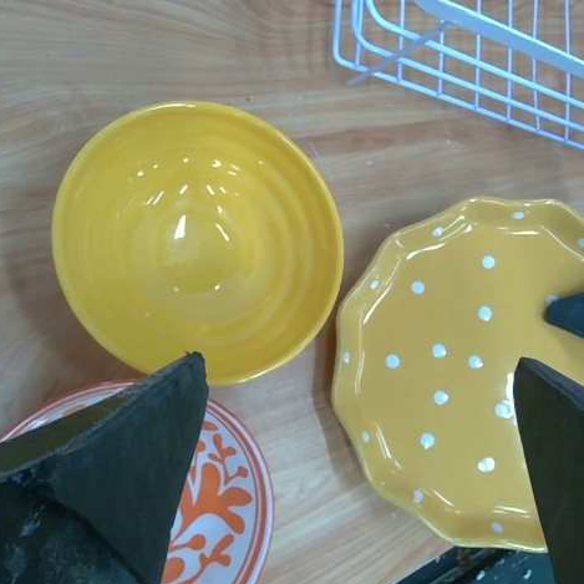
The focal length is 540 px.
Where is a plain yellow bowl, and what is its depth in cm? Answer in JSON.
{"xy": [197, 237], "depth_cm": 26.0}
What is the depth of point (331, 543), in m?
0.30
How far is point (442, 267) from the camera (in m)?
0.31
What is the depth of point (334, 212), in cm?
26.5
